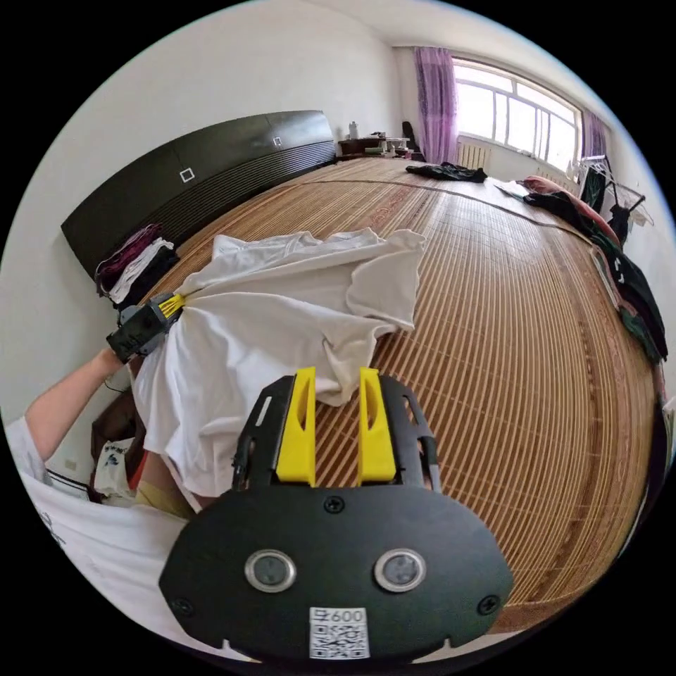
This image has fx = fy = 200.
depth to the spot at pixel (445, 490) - 6.5 in
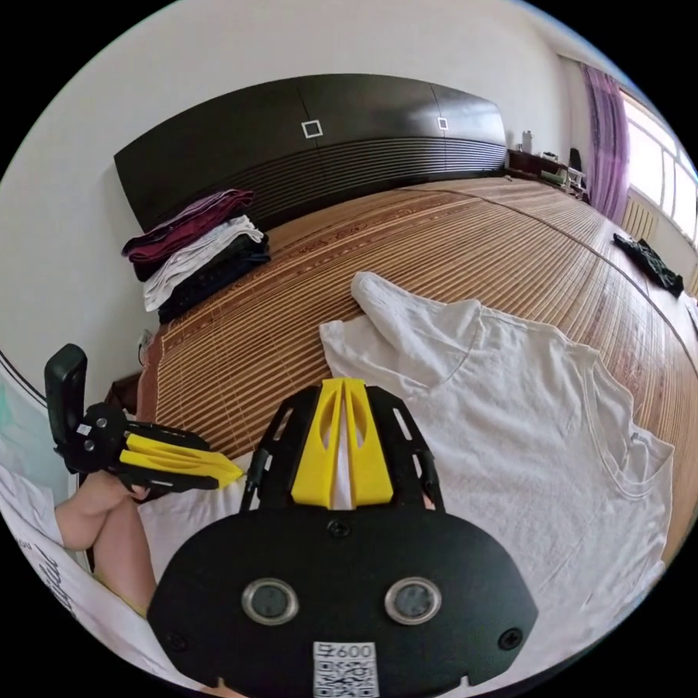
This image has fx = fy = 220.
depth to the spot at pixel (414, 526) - 1.7 in
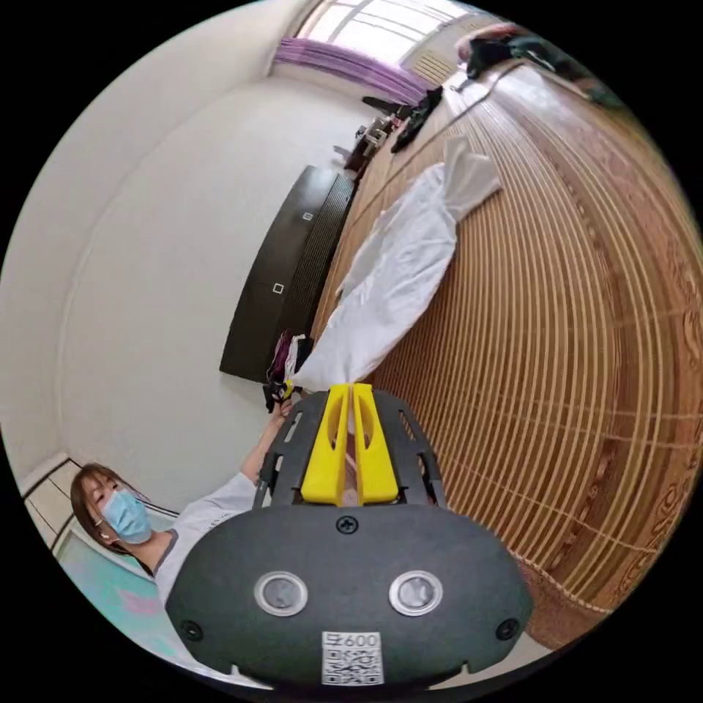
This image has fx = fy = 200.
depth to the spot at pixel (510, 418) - 7.6 in
